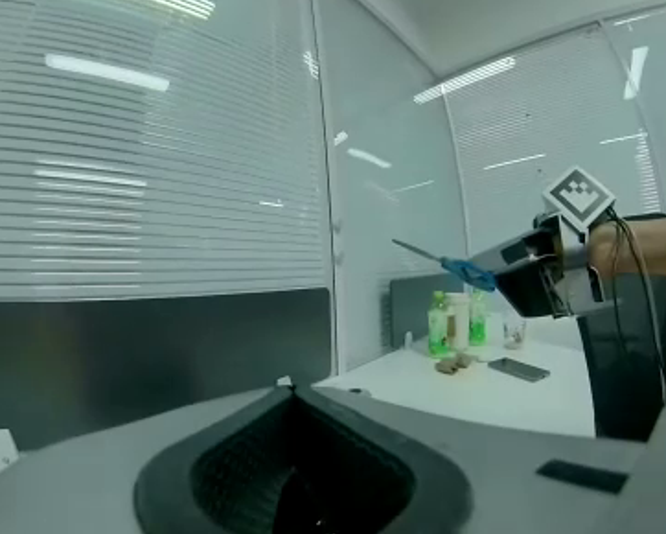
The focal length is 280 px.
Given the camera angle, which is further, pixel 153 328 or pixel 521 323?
pixel 521 323

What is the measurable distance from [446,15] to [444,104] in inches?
28.30

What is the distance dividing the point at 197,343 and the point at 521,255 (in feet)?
1.675

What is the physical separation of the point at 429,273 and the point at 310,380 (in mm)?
832

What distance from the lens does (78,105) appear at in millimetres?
324

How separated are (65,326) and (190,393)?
0.801 feet

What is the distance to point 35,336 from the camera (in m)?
0.259

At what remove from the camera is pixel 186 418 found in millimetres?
75

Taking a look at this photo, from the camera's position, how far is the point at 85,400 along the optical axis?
30.7 centimetres

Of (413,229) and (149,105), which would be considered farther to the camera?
(413,229)

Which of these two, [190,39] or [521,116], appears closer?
[190,39]

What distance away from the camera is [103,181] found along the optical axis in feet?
1.220

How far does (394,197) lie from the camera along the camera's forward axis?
1082mm

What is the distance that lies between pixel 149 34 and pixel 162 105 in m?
0.198

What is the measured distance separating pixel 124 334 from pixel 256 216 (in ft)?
1.231

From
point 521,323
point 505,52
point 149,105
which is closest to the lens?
point 149,105

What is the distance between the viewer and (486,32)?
56.57 inches

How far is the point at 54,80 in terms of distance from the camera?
0.282 metres

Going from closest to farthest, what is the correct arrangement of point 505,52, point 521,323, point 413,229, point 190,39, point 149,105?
point 149,105, point 190,39, point 521,323, point 413,229, point 505,52

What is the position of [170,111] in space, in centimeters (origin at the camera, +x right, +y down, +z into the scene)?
(-33.0, -32.5, 46.2)

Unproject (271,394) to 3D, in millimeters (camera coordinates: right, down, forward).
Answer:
(-22, 49, 99)

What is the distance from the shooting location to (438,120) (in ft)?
5.307

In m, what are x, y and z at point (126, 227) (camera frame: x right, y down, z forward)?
(-0.362, -0.068, 0.403)
